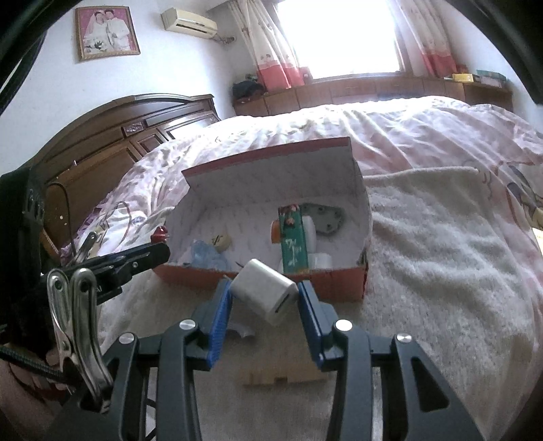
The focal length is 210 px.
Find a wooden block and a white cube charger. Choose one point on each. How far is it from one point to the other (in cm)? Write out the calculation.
Wooden block: pixel (282, 375), depth ~ 13.8 cm
White cube charger: pixel (263, 294), depth ~ 10.3 cm
Gap across the image ~ 8.5 cm
Depth gap = 13.8 - 10.3 = 3.5 cm
Straight-line distance = sqrt(gap across the image**2 + depth gap**2) = sqrt(8.5**2 + 3.5**2) = 9.2 cm
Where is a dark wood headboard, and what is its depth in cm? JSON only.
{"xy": [112, 136], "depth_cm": 90.8}
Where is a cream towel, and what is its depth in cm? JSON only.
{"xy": [424, 237], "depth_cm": 18.1}
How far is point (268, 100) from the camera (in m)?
2.053
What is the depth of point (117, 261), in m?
0.119
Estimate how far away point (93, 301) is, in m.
0.079
